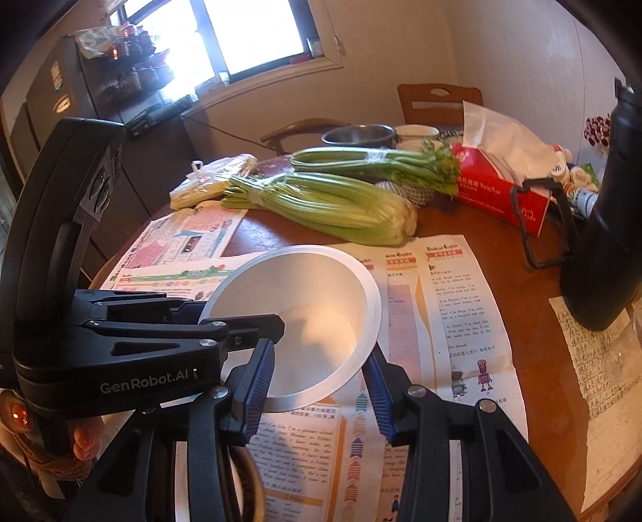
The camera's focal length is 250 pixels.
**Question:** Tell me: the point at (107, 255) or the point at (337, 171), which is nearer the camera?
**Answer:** the point at (337, 171)

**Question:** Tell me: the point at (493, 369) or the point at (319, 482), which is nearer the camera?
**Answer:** the point at (319, 482)

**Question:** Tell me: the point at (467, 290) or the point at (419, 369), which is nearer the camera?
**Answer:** the point at (419, 369)

